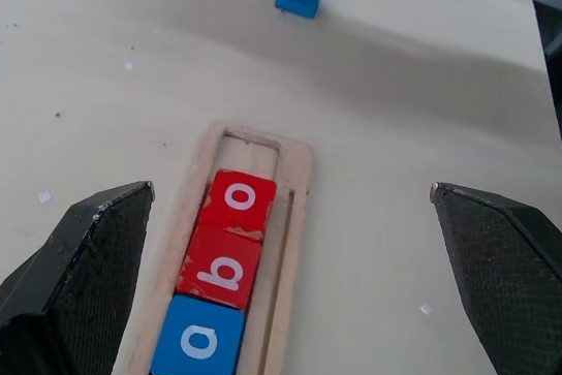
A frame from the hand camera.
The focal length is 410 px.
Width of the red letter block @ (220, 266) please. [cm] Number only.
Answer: 3.1
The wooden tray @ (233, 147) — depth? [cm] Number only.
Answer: 21.4
